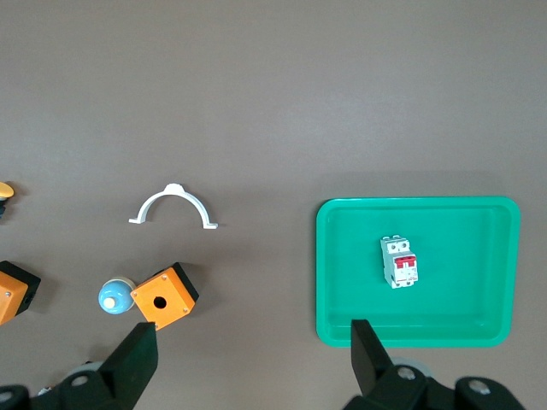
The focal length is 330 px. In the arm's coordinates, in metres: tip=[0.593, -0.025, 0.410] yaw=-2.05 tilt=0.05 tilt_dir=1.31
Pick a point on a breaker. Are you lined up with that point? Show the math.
Breaker: pixel (399, 260)
Spot straight below the gripper: (279, 210)
Offset right in the image ≈ 0.186 m
Offset up in the image ≈ -0.069 m
Image right, in the arm's axes = (cos(yaw), sin(yaw)) = (cos(-2.05), sin(-2.05)) = (-0.461, -0.887)
Image up, in the arm's axes = (-sin(yaw), cos(yaw)) = (0.887, -0.461)
Move = offset right × image right + offset up × image up = 0.186 × (-0.461, -0.887) + (-0.069) × (0.887, -0.461) = (-0.147, -0.133) m
Target = tip + move = (0.593, -0.025) + (-0.147, -0.133) = (0.446, -0.158) m
Distance to move = √((-0.147)² + (-0.133)²) = 0.198 m
Lined up (within 0.02 m)? 0.198 ≥ 0.02, so no
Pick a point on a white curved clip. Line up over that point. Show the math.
White curved clip: pixel (175, 190)
Spot straight below the gripper: (279, 210)
Offset right in the image ≈ -0.175 m
Offset up in the image ≈ 0.038 m
Image right, in the arm's axes = (cos(yaw), sin(yaw)) = (cos(-2.05), sin(-2.05)) = (-0.461, -0.887)
Image up, in the arm's axes = (-sin(yaw), cos(yaw)) = (0.887, -0.461)
Move = offset right × image right + offset up × image up = -0.175 × (-0.461, -0.887) + 0.038 × (0.887, -0.461) = (0.114, 0.138) m
Target = tip + move = (0.593, -0.025) + (0.114, 0.138) = (0.707, 0.113) m
Distance to move = √(0.114² + 0.138²) = 0.179 m
Lined up before the move (within 0.02 m)? 0.179 ≥ 0.02, so no
